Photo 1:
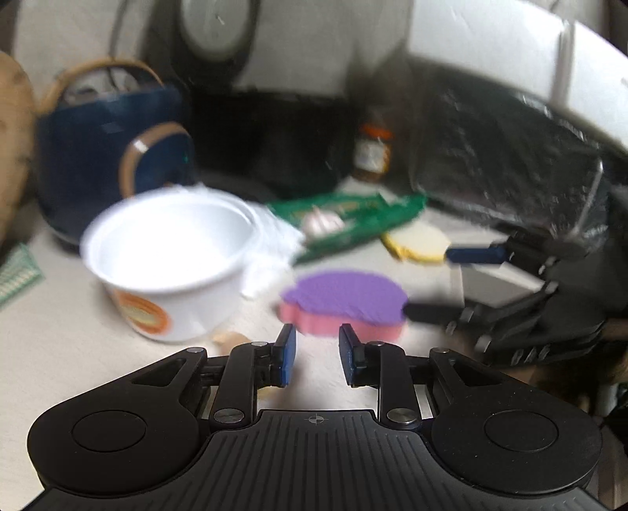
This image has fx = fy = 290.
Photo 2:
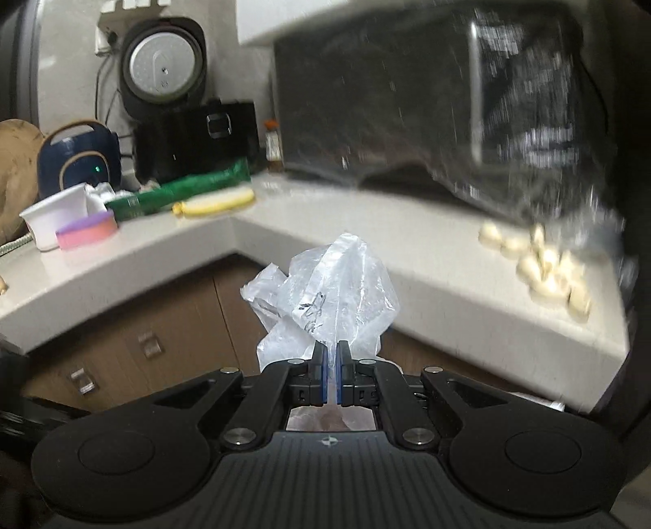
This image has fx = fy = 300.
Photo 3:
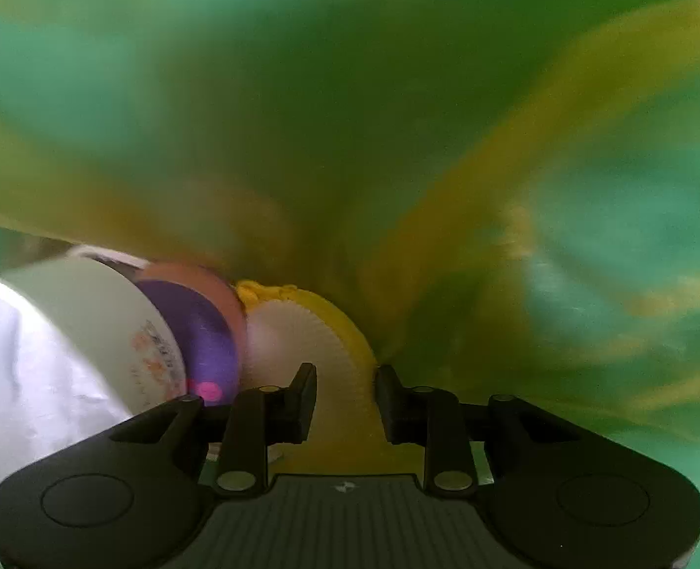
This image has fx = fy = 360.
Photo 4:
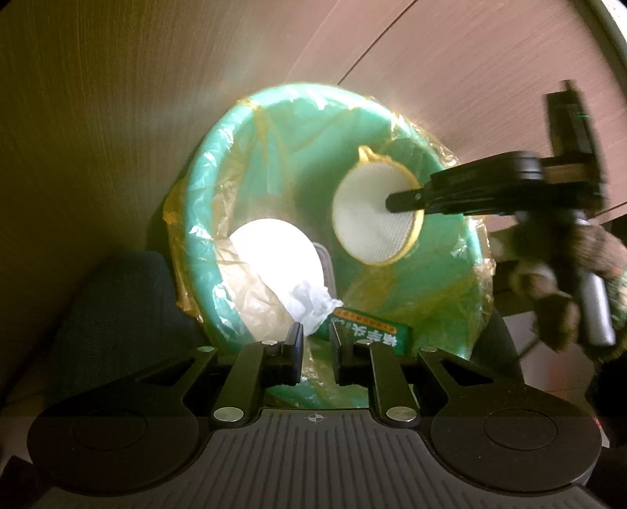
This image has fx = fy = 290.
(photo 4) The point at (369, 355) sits 99 mm from the camera.
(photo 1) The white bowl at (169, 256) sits 268 mm from the camera.
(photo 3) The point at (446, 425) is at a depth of 78 mm.
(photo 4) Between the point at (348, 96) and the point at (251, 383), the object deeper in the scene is the point at (348, 96).
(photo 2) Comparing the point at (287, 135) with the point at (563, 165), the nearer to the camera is the point at (563, 165).
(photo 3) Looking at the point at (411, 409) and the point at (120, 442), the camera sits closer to the point at (120, 442).
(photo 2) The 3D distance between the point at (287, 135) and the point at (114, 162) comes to 408 mm.
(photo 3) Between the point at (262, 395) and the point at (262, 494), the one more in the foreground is the point at (262, 494).
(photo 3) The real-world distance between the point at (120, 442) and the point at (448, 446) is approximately 66 mm.
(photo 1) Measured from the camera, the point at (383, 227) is 367 mm away.
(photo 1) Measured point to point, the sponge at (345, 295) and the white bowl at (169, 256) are 177 mm apart.
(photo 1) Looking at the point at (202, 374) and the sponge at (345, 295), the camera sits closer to the point at (202, 374).
